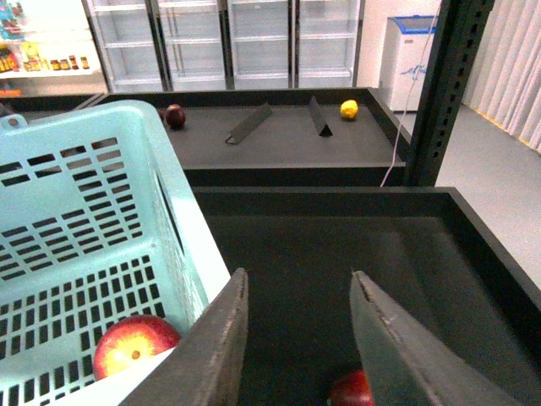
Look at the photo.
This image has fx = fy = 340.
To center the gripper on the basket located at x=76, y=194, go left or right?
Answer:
left
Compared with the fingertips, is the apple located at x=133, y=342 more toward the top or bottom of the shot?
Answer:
bottom
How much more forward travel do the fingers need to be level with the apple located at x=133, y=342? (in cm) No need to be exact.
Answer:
11 centimetres
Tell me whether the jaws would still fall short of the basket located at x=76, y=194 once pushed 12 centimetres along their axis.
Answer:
yes
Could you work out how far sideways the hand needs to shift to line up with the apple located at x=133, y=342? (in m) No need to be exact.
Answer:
left by 0.13 metres
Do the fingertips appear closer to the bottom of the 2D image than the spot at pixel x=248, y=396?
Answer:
no
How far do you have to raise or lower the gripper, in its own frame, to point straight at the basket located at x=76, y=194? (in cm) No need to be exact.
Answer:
down by 10 centimetres
